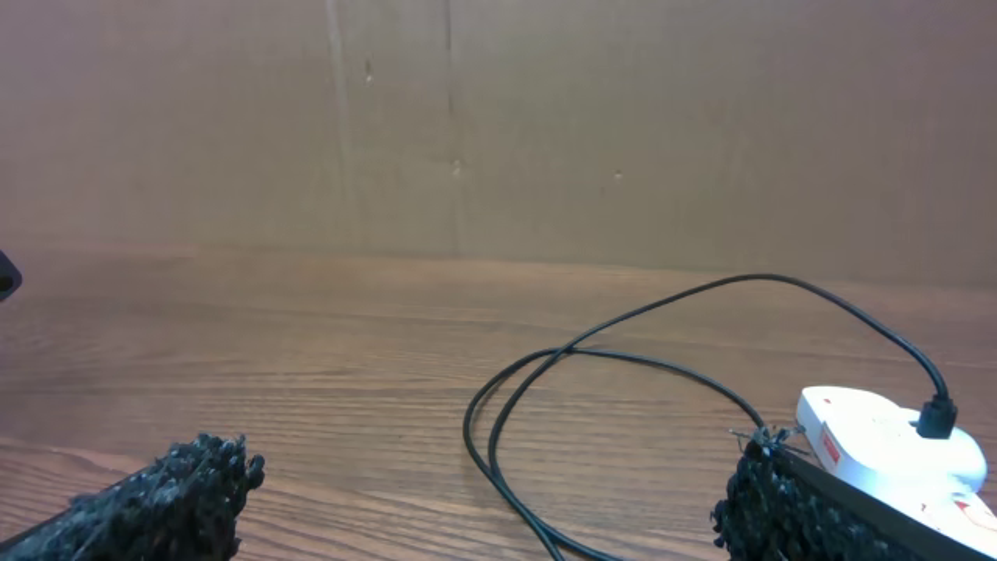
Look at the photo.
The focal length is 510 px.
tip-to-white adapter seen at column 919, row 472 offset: 21.7 cm right; 12.6 cm down; 12.1 cm forward
